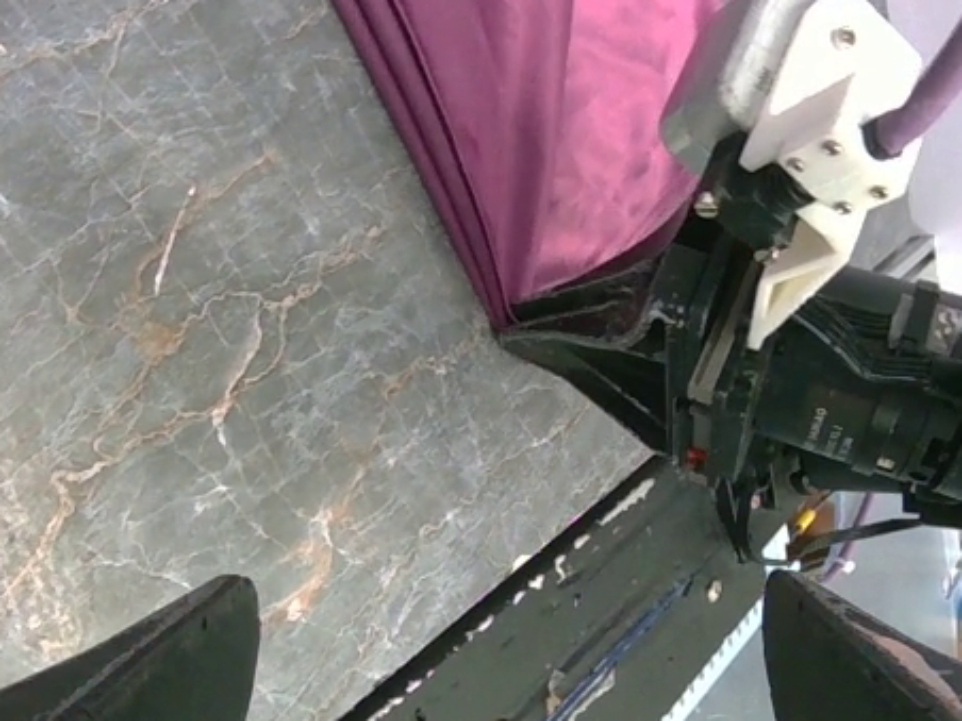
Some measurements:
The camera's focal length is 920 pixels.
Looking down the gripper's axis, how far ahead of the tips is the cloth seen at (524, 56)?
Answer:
The cloth seen at (524, 56): 0.273 metres.
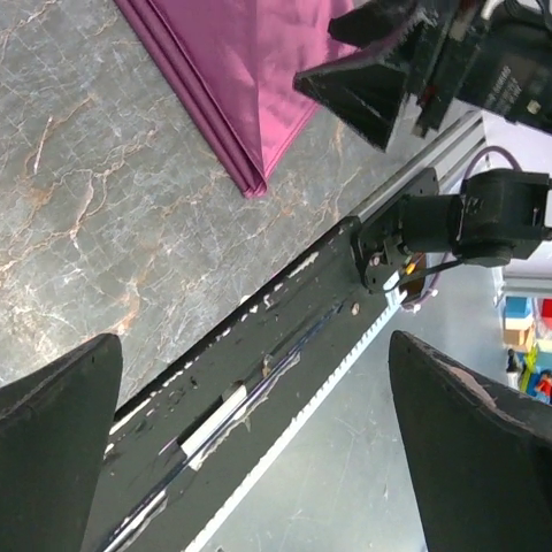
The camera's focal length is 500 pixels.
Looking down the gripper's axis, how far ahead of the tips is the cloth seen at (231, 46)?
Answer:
The cloth seen at (231, 46): 0.281 metres.
